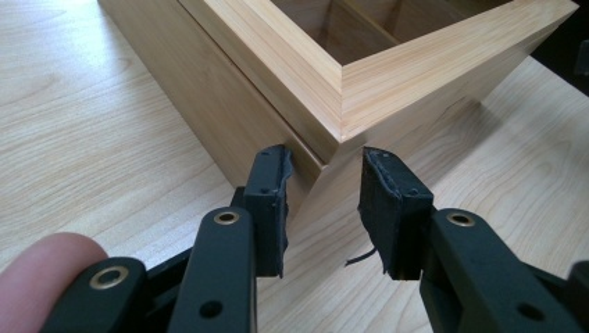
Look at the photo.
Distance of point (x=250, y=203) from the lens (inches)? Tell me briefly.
From the viewpoint of this photo, point (x=250, y=203) is 2.8in away.
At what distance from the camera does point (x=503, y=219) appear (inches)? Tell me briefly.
Point (x=503, y=219) is at a depth of 7.8in.
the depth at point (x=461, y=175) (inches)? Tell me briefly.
From where the picture was taken, point (x=461, y=175) is about 8.3in away.
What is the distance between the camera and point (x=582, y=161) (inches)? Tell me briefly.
Along the camera's viewing axis, point (x=582, y=161) is 10.0in out.
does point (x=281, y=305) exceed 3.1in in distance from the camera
yes
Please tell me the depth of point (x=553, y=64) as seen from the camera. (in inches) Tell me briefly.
The z-distance from the camera to point (x=553, y=64) is 13.9in.
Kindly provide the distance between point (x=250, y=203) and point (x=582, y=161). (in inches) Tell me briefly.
Measured point to point, point (x=250, y=203) and point (x=582, y=161) are 12.4in apart.
